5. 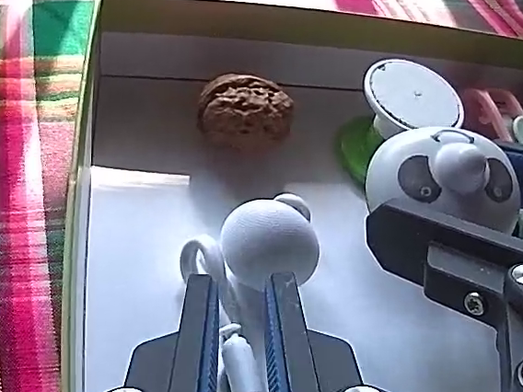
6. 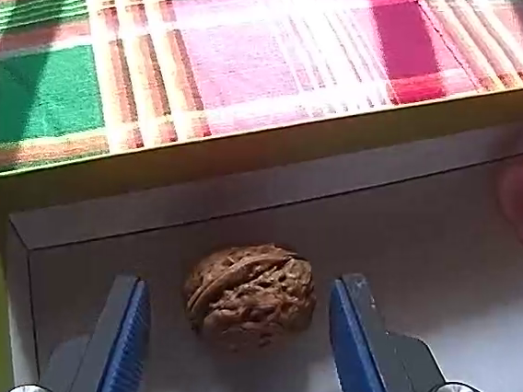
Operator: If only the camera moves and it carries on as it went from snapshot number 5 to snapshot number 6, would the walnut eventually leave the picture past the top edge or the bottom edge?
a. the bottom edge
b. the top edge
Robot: a
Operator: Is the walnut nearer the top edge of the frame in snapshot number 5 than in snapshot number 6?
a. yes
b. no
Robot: a
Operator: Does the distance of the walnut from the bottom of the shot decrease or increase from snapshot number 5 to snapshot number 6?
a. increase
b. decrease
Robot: b
